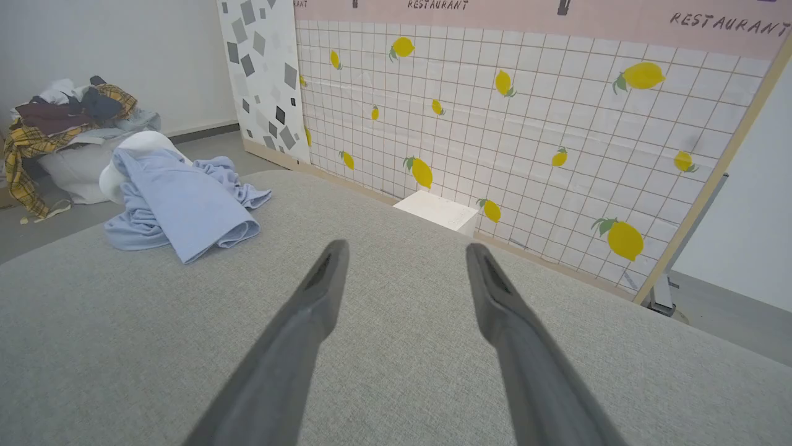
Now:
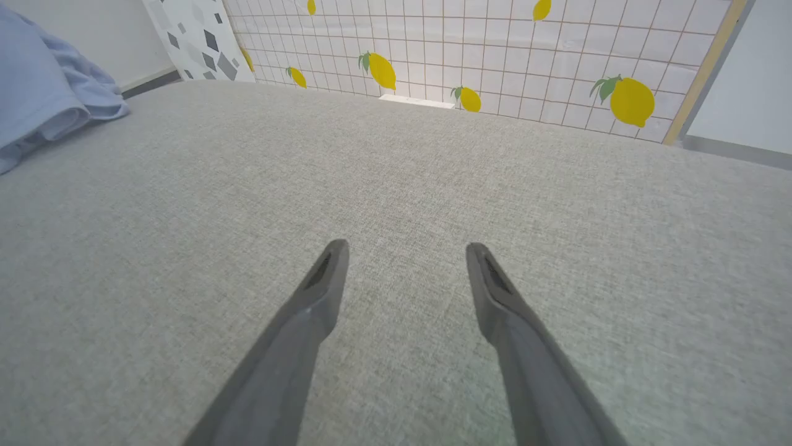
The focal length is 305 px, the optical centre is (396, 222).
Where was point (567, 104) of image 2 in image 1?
[572, 231]
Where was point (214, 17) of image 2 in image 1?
[289, 100]
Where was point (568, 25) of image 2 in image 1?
[579, 175]
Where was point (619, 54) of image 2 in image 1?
[617, 203]
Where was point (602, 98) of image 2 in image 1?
[601, 232]
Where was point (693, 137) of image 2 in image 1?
[676, 272]
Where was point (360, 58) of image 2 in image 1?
[405, 159]
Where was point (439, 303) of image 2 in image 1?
[501, 398]
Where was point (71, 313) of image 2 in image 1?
hidden
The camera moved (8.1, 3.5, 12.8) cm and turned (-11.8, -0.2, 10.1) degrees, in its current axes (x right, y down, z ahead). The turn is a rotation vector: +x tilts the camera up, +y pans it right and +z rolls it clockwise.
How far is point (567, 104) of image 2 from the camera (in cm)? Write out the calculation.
Match in image 1: (572, 231)
Lens distortion: small
With the camera's turn undone = (572, 231) rotated by (11.8, 0.2, -10.1) degrees = (571, 136)
Parallax in y = 136 − 104 = 32 px
Pixels from centre = 136 − 222 = -86 px
Depth = (focal length × move down − pixels from centre × move ahead) ÷ parallax = (305 × 3.5 − (-86) × 12.8) ÷ 32 = (1067.5 − (-1100.8)) ÷ 32 = 2168.3 ÷ 32 = 67.8 cm
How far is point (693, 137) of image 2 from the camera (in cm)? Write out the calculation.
Match in image 1: (676, 272)
Lens distortion: too large to triangulate
Estimated depth ≈ 74.7 cm
